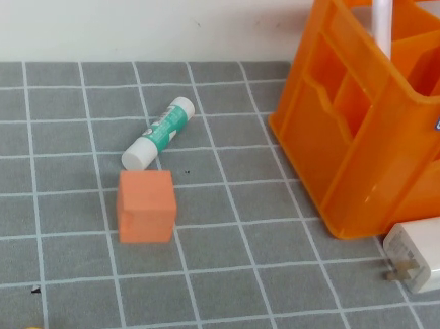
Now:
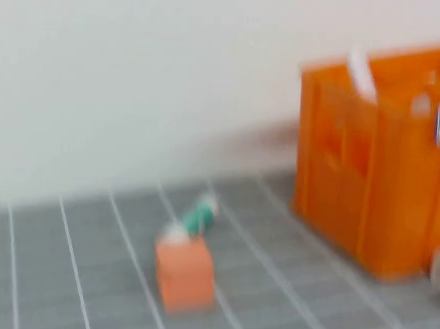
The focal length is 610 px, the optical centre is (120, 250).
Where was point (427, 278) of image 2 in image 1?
[379, 245]
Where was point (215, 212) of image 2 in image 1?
[190, 114]
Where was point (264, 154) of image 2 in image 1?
[255, 41]
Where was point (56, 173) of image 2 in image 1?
[20, 31]
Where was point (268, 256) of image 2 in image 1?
[233, 186]
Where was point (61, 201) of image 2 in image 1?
[23, 63]
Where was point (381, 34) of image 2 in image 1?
out of view
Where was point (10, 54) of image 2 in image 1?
out of view
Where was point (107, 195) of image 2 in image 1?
[76, 64]
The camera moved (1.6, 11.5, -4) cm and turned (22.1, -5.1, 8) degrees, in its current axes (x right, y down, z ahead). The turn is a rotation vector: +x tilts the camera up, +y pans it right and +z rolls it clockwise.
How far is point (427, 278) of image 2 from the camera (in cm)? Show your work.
Same point in image 1: (379, 245)
Lens distortion: small
With the camera's turn undone = (379, 245) rotated by (-22.1, 5.1, -8) degrees = (480, 451)
Disparity in y = 451 - 278 = 173 px
Pixels from centre = 451 - 250 = 201 px
Depth = (focal length * move down - pixels from centre * move ahead) / disparity = (610 * 11.5 - 201 * (-4)) / 173 = (7015 - (-804)) / 173 = 7819 / 173 = 45.2 cm
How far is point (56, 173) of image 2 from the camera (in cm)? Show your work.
Same point in image 1: (20, 31)
Lens distortion: small
With the camera's turn undone = (20, 31) rotated by (-22.1, 5.1, -8) degrees = (68, 287)
Disparity in y = 287 - 173 = 114 px
Pixels from centre = 287 - 250 = 37 px
Depth = (focal length * move down - pixels from centre * move ahead) / disparity = (610 * 11.5 - 37 * (-4)) / 114 = (7015 - (-148)) / 114 = 7163 / 114 = 62.8 cm
